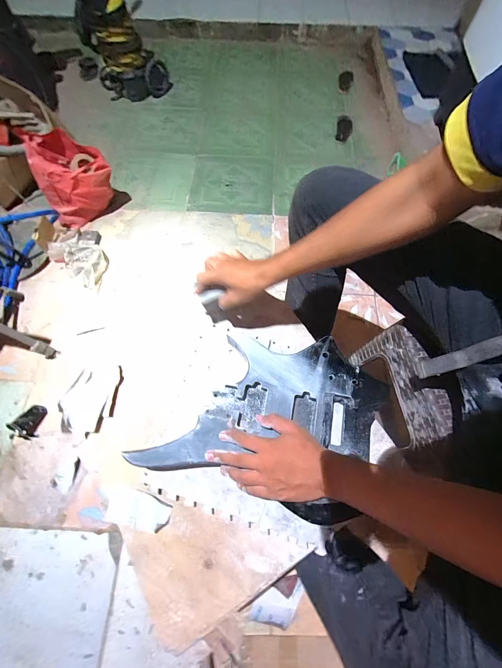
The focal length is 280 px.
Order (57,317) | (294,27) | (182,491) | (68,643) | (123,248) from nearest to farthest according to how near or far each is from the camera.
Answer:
(182,491) < (68,643) < (57,317) < (123,248) < (294,27)

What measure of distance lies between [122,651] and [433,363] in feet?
3.080

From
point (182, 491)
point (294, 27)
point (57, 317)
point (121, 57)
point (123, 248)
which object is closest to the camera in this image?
point (182, 491)

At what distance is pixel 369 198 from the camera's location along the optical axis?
347 millimetres

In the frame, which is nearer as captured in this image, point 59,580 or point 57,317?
point 59,580

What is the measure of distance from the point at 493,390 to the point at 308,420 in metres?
0.251

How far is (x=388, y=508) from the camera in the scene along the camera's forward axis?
29.0 cm

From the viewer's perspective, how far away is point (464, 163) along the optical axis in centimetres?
25.8

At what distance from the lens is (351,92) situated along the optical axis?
150.2cm

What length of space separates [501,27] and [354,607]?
1718 millimetres

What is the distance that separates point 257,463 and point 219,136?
162.3 centimetres

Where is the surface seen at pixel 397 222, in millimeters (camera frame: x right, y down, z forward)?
(179, -136, 336)

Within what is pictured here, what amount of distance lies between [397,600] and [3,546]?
954 mm

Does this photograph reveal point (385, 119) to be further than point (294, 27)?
No

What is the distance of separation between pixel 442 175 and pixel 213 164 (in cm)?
129.6

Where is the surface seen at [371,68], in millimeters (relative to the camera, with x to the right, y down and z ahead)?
(696, -1531, 1596)

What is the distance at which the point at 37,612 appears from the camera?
68.1 centimetres

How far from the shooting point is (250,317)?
56.7 centimetres

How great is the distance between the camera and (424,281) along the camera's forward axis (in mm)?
418

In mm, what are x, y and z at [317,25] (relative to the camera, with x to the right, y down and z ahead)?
(416, -1933, 1731)

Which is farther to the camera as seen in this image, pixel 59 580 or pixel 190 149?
pixel 190 149

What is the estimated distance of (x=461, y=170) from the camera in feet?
0.866

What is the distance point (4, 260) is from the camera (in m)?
1.071
